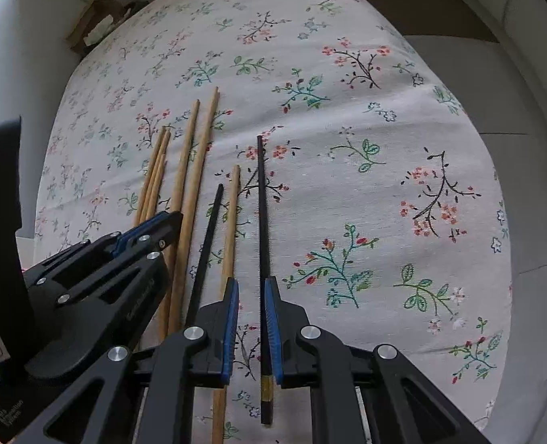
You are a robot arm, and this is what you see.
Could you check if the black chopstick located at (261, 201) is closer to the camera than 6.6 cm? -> No
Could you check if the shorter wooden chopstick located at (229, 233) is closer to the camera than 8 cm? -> No
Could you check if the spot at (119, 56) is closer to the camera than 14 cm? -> No
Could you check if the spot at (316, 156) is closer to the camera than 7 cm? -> No
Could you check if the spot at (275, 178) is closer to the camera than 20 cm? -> Yes
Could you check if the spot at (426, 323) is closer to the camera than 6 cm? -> No
